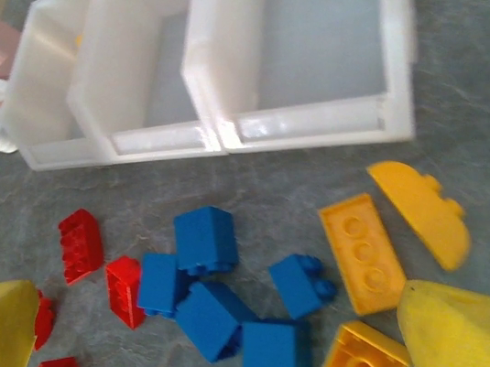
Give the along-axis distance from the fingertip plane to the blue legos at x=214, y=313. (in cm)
9.2
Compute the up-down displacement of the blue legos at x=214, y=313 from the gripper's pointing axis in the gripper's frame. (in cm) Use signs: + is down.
11.1
